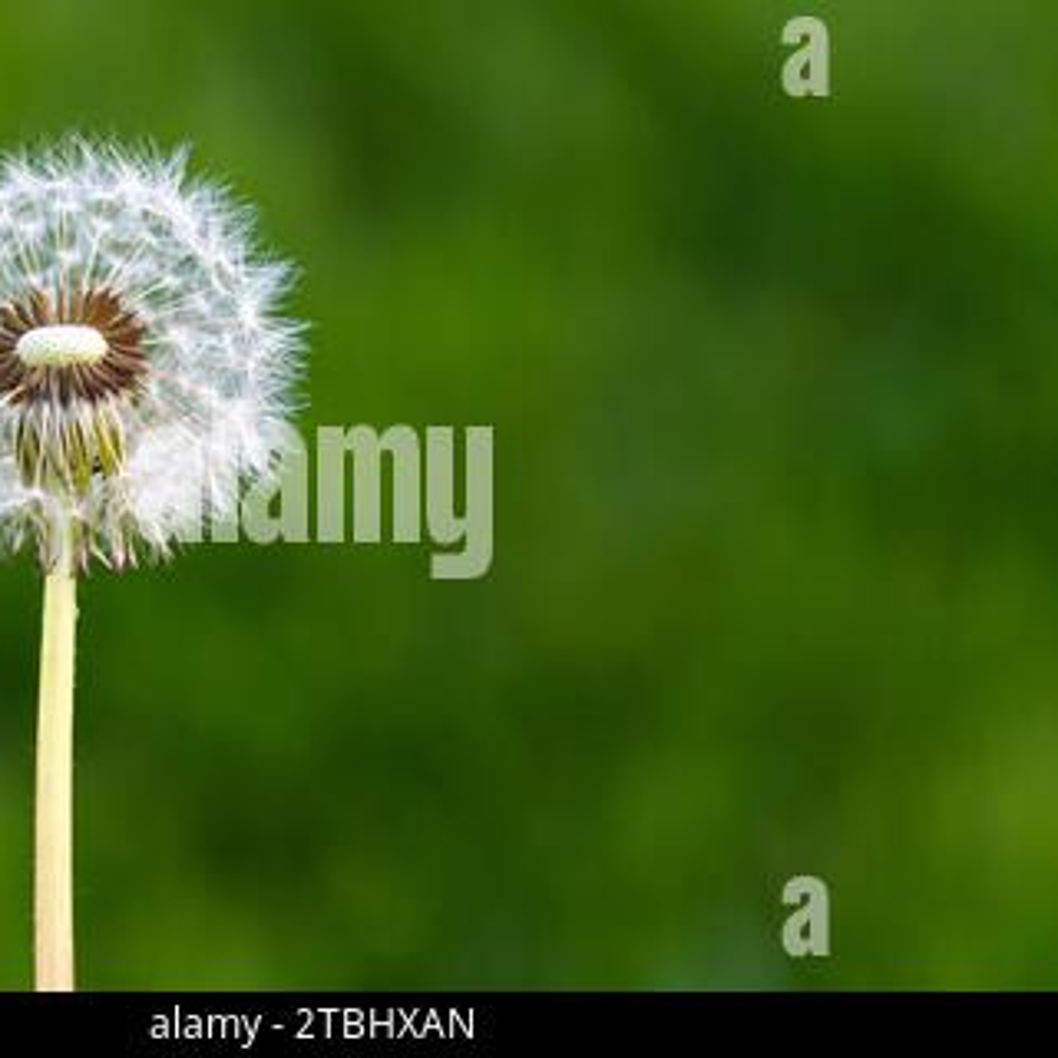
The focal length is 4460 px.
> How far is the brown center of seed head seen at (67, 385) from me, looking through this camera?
About 18 inches.
